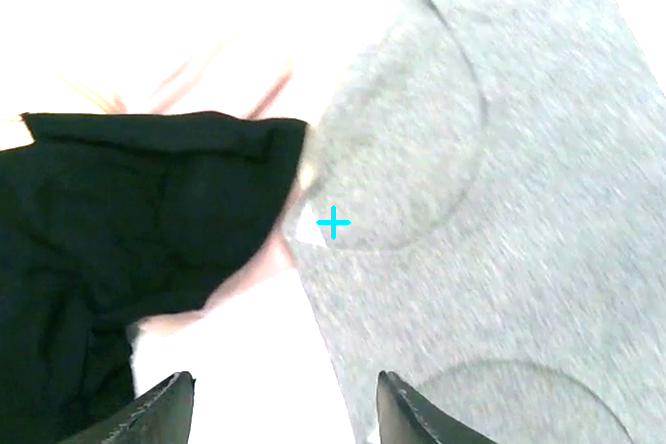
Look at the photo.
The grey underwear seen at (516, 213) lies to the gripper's right.
